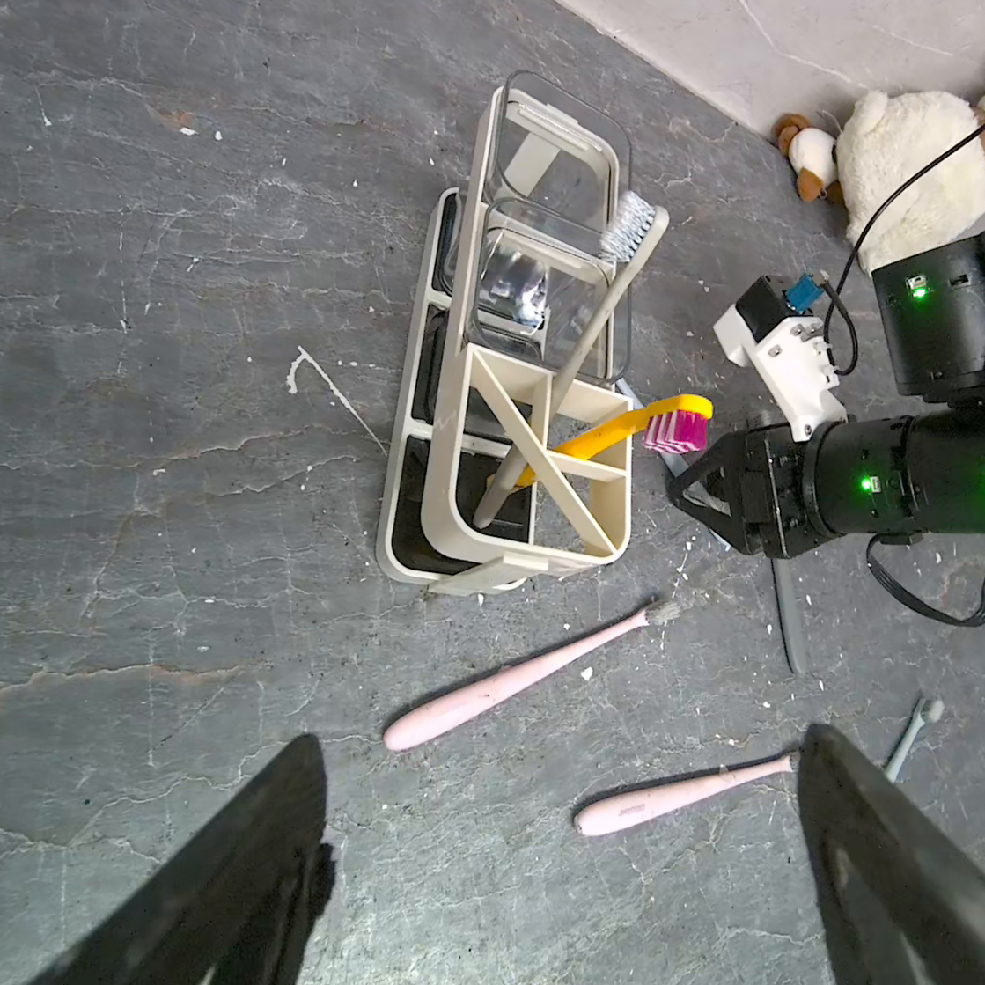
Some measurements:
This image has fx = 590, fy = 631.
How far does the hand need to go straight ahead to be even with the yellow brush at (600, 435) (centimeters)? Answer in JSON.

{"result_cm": 15.2}

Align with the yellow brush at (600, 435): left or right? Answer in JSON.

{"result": "right"}

